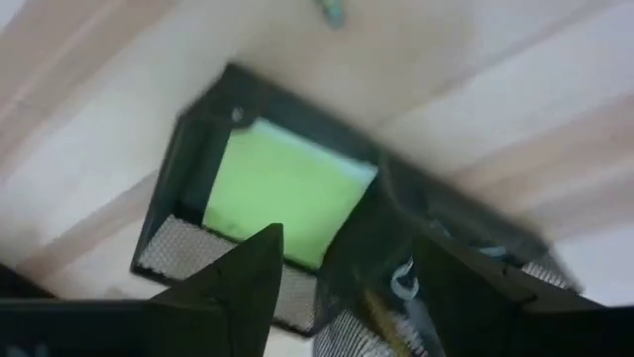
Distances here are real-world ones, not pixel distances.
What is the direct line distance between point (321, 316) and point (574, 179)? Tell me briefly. ~156 mm
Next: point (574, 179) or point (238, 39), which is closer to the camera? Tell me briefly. point (238, 39)
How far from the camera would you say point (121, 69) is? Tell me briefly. Around 155 mm.
